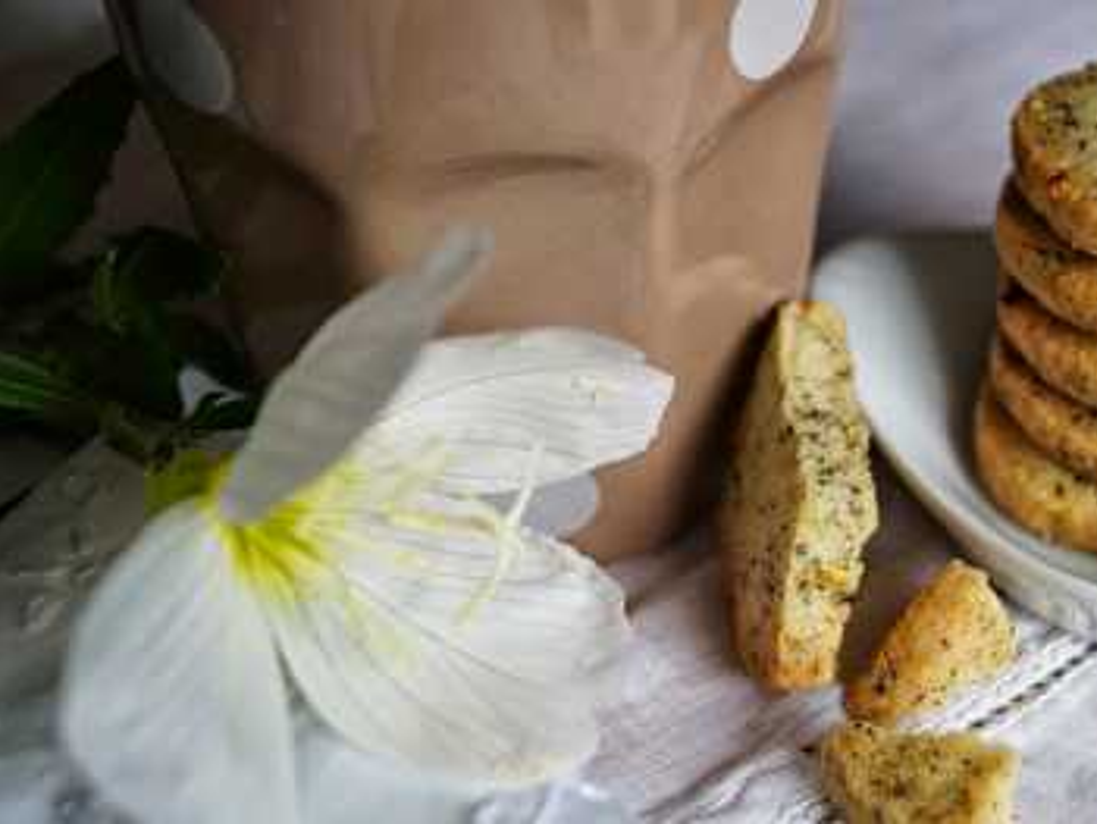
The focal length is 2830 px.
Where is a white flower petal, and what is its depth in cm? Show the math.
Pixel: (452, 646)
Endpoints: (271, 606), (593, 687)
Size in pixels = sqrt((593 - 271)**2 + (687 - 606)**2) = 332 px
Real size ~ 3.5 cm
Distance = focal length * real size / size in pixels = 2830 * 3.5 / 332 = 29.8 cm
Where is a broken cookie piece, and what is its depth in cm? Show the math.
Pixel: (797, 502)
Endpoints: (785, 687), (810, 302)
Size in pixels = sqrt((810 - 785)**2 + (687 - 302)**2) = 386 px
Real size ~ 4.6 cm
Distance = focal length * real size / size in pixels = 2830 * 4.6 / 386 = 33.7 cm
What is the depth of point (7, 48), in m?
0.416
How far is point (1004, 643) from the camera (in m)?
0.334
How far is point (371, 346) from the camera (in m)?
0.270
